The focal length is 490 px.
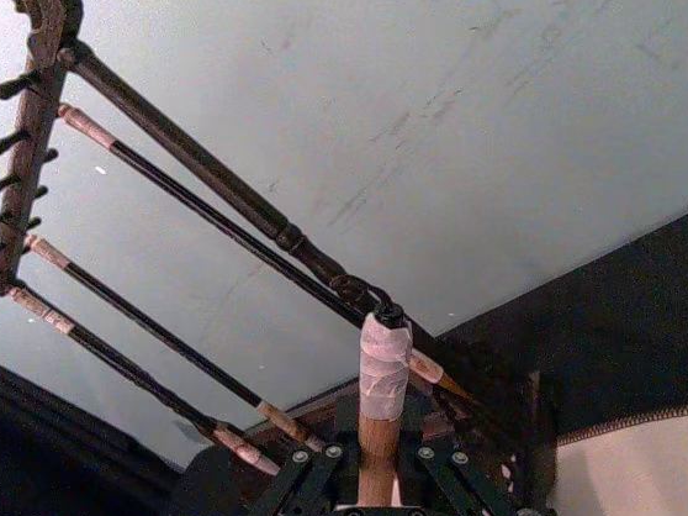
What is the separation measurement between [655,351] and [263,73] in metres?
0.320

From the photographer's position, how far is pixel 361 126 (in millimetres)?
369

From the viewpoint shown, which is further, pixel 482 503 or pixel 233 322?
pixel 233 322

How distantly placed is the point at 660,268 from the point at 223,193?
276 mm

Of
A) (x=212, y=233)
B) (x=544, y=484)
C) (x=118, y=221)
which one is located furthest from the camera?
(x=118, y=221)

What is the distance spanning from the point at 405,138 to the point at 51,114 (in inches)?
8.95

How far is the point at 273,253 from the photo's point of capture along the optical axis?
232 mm

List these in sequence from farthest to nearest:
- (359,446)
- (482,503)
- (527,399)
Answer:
(527,399) > (359,446) > (482,503)

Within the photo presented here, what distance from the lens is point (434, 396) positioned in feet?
0.821

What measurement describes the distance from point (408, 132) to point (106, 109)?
0.275 metres

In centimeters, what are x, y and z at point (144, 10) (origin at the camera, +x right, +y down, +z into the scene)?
(-14.8, -18.5, 36.1)

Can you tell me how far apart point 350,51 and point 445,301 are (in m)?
0.243

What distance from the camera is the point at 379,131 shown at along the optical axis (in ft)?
1.202

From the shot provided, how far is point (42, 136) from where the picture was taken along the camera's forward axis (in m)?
0.252

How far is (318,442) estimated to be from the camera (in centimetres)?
35.1

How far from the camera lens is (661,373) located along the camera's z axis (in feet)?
0.857

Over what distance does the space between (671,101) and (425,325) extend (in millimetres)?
287

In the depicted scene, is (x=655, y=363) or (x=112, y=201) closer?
(x=655, y=363)

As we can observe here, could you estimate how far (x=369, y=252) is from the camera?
1.485 feet

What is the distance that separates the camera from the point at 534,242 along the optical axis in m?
0.386

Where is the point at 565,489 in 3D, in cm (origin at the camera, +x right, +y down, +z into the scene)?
(12.1, 12.7, 26.3)

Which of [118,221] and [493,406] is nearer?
[493,406]

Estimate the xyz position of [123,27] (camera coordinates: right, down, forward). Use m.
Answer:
(-0.171, -0.179, 0.376)
